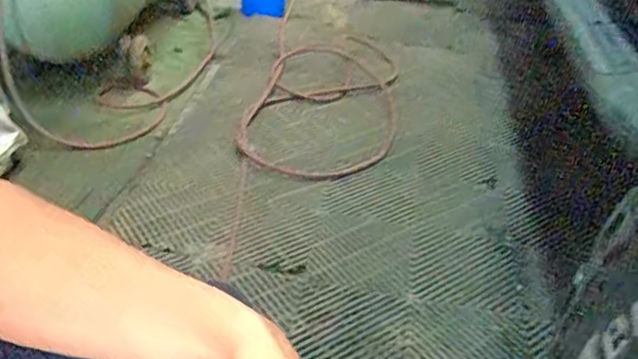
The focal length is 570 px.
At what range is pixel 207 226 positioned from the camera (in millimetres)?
1150

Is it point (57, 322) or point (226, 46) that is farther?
point (226, 46)

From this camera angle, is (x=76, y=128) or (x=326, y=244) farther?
(x=76, y=128)

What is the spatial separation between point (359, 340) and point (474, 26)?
1.52 m

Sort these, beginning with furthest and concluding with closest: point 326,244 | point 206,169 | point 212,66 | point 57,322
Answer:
point 212,66 > point 206,169 > point 326,244 > point 57,322

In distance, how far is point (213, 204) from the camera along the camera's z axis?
3.972 ft

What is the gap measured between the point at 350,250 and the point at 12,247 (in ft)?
2.72

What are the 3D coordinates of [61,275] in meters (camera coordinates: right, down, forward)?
(-0.164, 0.061, 0.365)

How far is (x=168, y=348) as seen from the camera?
0.36 meters

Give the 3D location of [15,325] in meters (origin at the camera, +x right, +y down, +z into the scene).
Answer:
(-0.198, 0.095, 0.373)

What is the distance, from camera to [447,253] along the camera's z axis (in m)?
1.18

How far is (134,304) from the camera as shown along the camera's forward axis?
0.36m

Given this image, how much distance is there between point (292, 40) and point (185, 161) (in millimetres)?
708

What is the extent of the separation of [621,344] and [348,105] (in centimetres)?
124.8

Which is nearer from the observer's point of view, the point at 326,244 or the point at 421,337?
the point at 421,337

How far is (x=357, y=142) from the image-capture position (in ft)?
4.74

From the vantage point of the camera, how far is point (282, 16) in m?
1.96

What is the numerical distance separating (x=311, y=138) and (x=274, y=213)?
1.053 feet

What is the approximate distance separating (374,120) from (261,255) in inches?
23.61

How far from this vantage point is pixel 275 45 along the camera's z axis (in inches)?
72.90

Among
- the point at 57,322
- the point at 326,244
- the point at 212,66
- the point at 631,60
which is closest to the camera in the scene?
the point at 57,322

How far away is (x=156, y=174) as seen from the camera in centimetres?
129.5

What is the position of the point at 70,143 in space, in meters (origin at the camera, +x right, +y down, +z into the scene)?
(-0.571, -0.083, 1.313)
